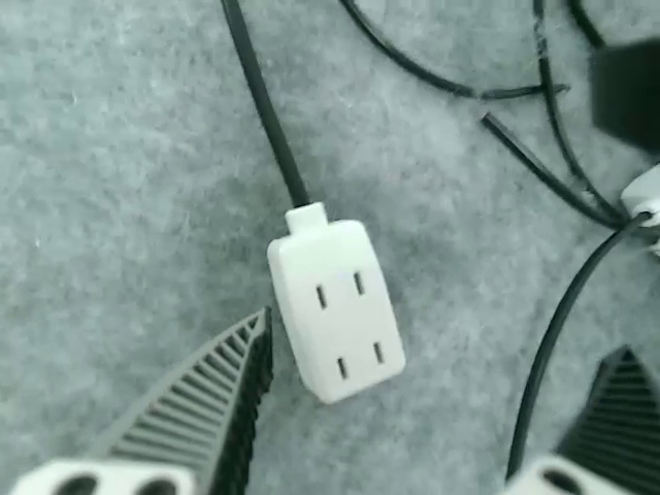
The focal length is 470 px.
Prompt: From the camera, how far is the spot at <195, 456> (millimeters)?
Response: Approx. 80 millimeters.

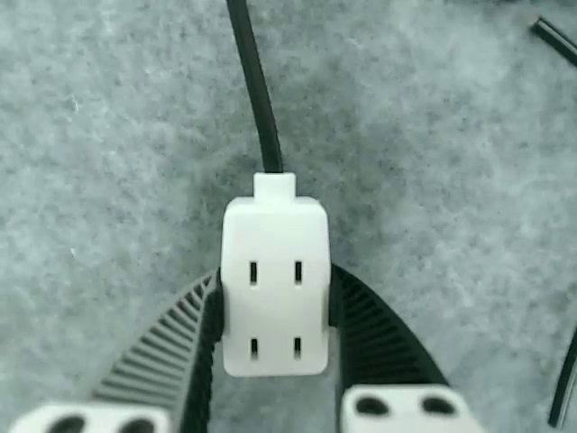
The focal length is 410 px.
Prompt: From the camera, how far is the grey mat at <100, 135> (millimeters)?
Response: Approx. 127 millimeters.

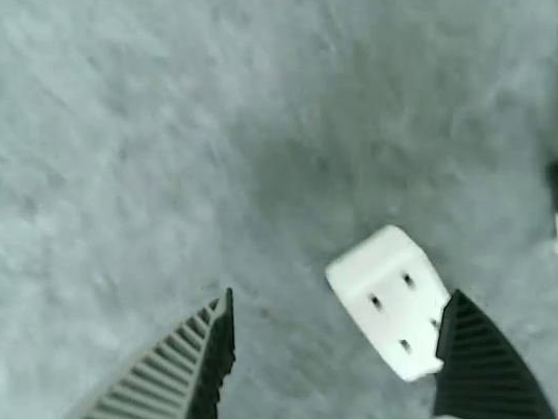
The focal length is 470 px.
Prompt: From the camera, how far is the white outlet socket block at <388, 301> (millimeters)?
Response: Approx. 164 millimeters.

